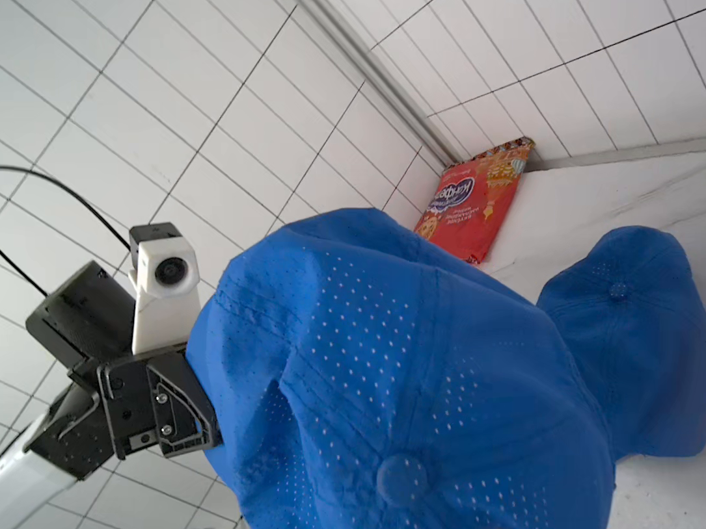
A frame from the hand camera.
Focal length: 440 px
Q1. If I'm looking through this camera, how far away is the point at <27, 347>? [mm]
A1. 664 mm

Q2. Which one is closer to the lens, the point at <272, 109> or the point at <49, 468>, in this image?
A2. The point at <49, 468>

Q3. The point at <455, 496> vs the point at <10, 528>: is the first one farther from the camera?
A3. No

